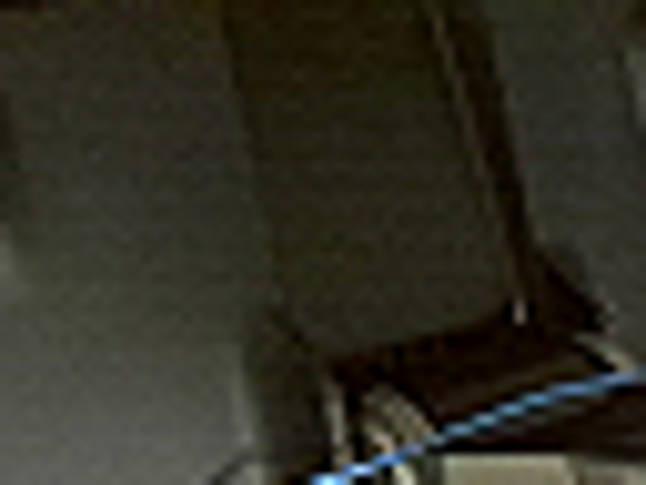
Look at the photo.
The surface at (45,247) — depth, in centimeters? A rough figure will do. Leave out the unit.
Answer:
49
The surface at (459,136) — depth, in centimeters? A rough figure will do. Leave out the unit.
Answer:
65
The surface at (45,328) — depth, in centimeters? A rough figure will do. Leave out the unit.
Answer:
48
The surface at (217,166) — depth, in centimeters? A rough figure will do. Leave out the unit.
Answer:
53
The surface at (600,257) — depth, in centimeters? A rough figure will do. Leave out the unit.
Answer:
65
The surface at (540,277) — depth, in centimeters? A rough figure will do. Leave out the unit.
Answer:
62
